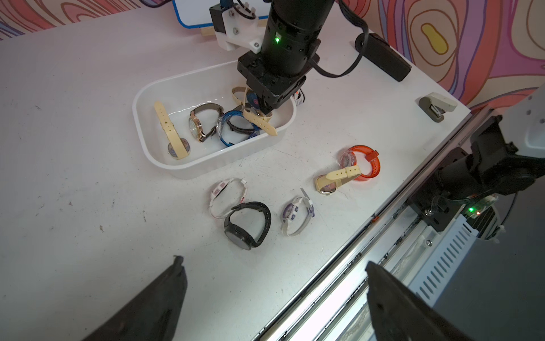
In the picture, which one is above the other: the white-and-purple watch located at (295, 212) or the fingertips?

The white-and-purple watch located at (295, 212).

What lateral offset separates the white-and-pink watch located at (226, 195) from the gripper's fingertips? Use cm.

Left: 7.6 cm.

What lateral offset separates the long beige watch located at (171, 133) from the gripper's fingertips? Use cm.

Left: 15.7 cm.

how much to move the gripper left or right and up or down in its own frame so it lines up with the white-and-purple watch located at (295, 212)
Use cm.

Right: 3.3 cm, down: 9.8 cm.

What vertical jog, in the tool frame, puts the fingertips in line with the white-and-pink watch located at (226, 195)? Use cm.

Down: 9.2 cm.

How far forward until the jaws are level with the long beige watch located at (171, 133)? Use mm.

222 mm.

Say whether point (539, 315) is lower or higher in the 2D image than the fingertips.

Lower.

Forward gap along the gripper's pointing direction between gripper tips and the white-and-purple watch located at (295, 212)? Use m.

0.166 m.

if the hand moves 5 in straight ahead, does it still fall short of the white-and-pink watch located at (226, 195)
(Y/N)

Y.

